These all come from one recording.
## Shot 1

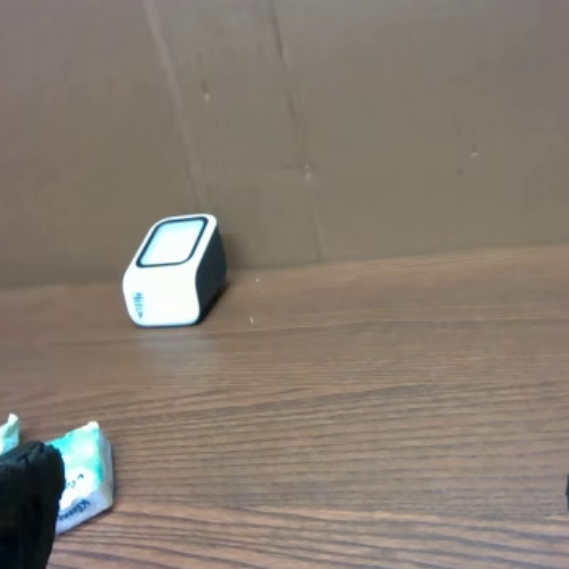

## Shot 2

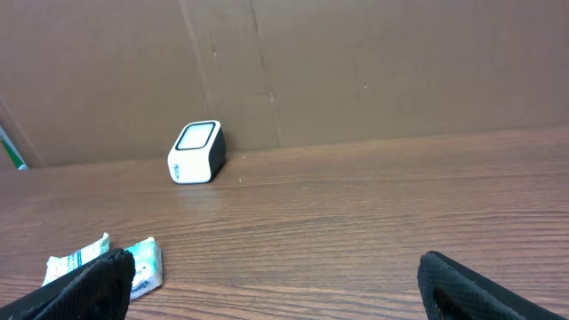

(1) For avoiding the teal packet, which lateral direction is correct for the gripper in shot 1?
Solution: right
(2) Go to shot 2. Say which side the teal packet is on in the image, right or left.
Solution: left
